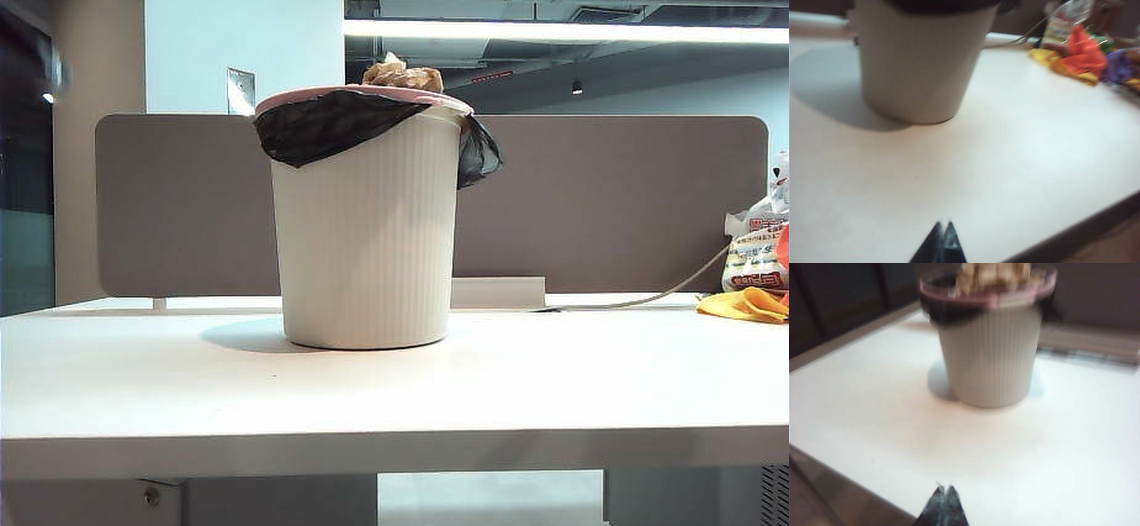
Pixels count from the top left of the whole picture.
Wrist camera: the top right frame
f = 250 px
Looking down the gripper's axis, the fingertips are behind the trash can at (917, 66) by 11.5 inches.
With the gripper as reference, the trash can at (917, 66) sits to the left.
